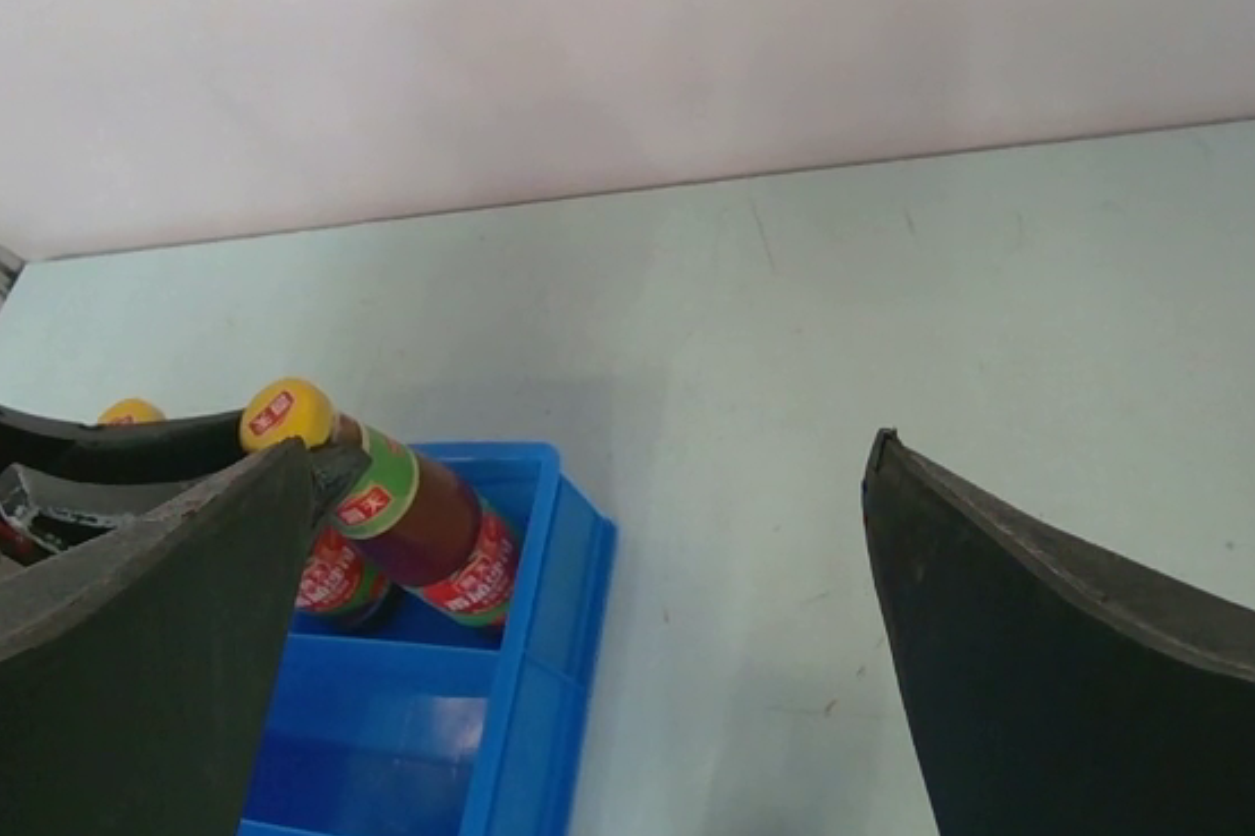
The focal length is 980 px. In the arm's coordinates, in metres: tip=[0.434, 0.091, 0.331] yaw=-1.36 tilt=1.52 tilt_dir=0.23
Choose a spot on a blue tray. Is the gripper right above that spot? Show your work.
Blue tray: at (408, 796)
Going straight down, the gripper lands at: (891, 822)
Offset right in the picture ≈ -0.221 m
Offset up in the picture ≈ 0.026 m
Picture right, in the arm's axes = (cos(yaw), sin(yaw)) = (cos(-1.36), sin(-1.36)) = (0.209, -0.978)
Picture up, in the arm's axes = (-sin(yaw), cos(yaw)) = (0.978, 0.209)
Move = offset right × picture right + offset up × picture up = -0.221 × (0.209, -0.978) + 0.026 × (0.978, 0.209) = (-0.021, 0.222) m
Target = tip + move = (0.434, 0.091) + (-0.021, 0.222) = (0.413, 0.313) m
Distance to move = √((-0.021)² + 0.222²) = 0.223 m
Lined up (within 0.02 m)? 0.223 ≥ 0.02, so no
